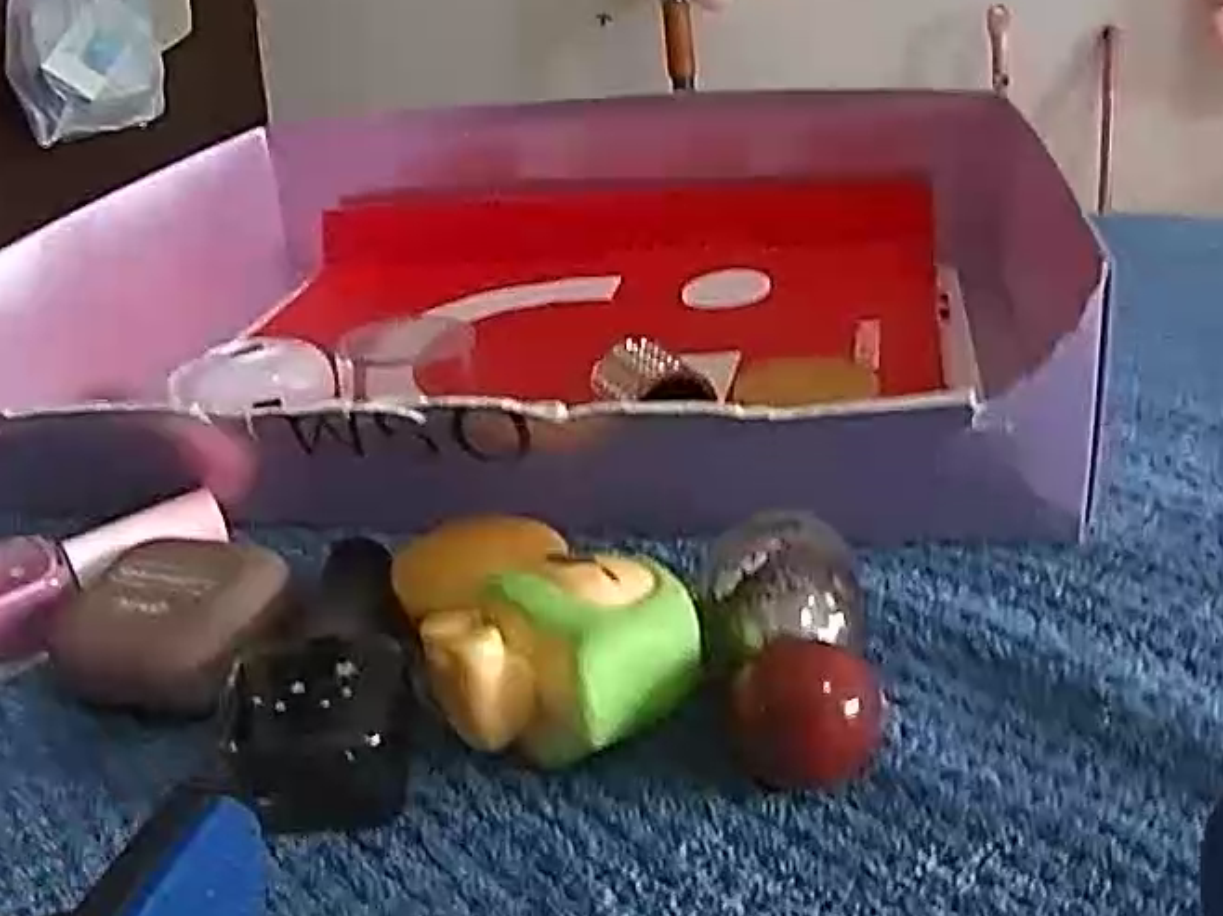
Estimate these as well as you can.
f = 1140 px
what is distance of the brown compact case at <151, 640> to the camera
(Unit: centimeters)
About 20.8 cm from the camera.
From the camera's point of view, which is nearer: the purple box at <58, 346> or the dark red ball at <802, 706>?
Should be the dark red ball.
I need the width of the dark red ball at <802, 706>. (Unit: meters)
0.026 m or so.
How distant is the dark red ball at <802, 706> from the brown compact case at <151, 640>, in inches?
5.1 in or so.
